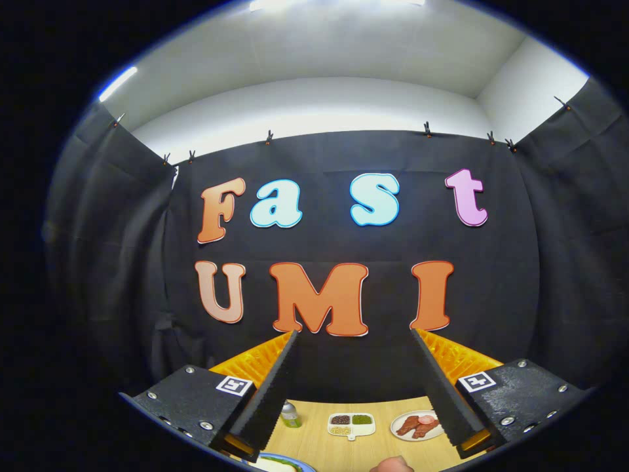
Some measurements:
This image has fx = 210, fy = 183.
<question>From the camera, how far is the point at (291, 237)? (Unit: metres) Digits only.</question>
<answer>0.827</answer>
<question>distance camera the point at (366, 321)
(Unit: metres) Digits only.</question>
<answer>0.665</answer>
<question>How far does the point at (316, 246) lie from the point of view of this shot? (Unit: metres) Digits only.</question>
<answer>0.789</answer>
<question>How far is the point at (416, 271) from where the picture was taken? (Unit: metres) Digits only.</question>
<answer>0.669</answer>
<question>Please report the distance between the lens and the point at (488, 208). (Unit: metres) Digits only.</question>
<answer>0.655</answer>
<question>Could you check if the point at (354, 172) is closer to the camera than 0.5 meters? (yes/no)</question>
<answer>no</answer>
<question>distance camera the point at (446, 173)
(Unit: metres) Digits only.</question>
<answer>0.734</answer>
